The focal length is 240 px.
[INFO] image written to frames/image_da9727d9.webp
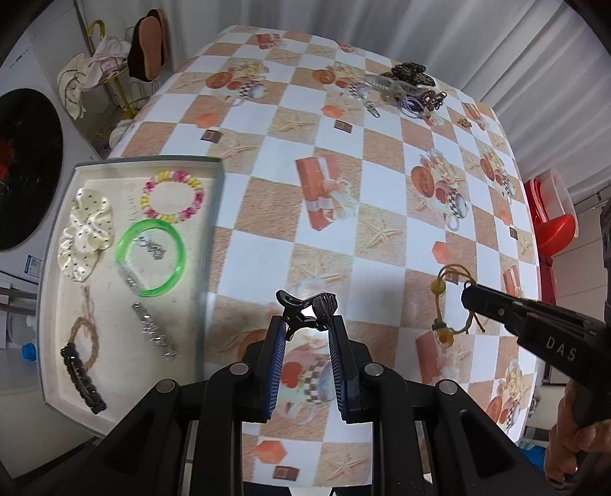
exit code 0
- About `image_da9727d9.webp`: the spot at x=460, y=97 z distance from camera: 43.9 centimeters
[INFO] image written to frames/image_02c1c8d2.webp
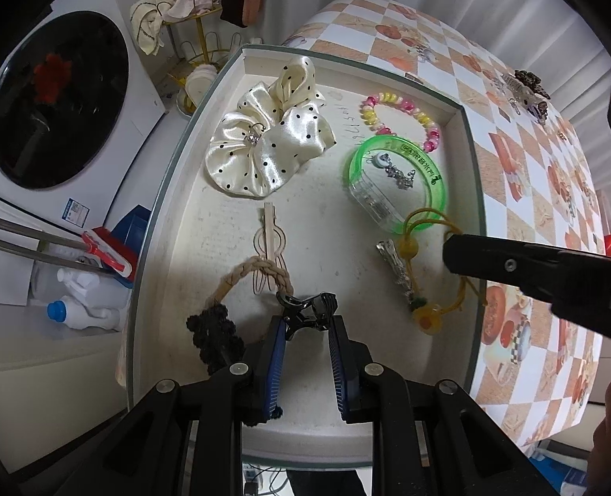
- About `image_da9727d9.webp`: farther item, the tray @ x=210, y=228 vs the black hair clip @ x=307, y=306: the tray
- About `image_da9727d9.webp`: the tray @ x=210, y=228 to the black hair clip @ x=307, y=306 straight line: 15.0 centimeters
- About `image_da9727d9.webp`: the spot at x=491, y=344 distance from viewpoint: 25.2 centimeters
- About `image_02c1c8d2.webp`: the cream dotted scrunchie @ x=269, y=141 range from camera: 13.2 centimeters
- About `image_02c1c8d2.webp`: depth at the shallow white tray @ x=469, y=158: 15.9 centimeters
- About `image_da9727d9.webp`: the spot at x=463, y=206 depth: 31.1 centimeters
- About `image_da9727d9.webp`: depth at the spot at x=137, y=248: 20.8 centimeters
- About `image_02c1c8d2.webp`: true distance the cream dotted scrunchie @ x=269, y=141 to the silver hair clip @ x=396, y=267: 11.4 centimeters
